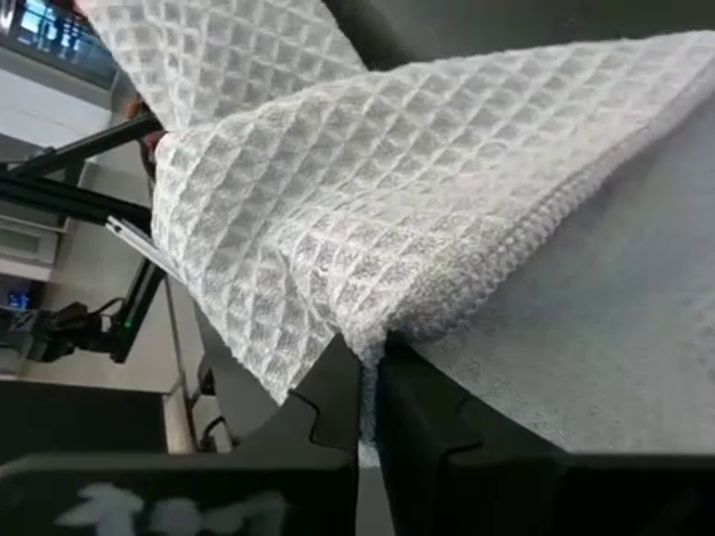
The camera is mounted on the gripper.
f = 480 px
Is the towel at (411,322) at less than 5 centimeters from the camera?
No.
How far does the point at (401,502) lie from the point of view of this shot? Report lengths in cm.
7.9
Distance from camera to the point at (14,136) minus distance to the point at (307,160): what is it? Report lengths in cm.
410.5
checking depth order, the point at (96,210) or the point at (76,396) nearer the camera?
point at (96,210)
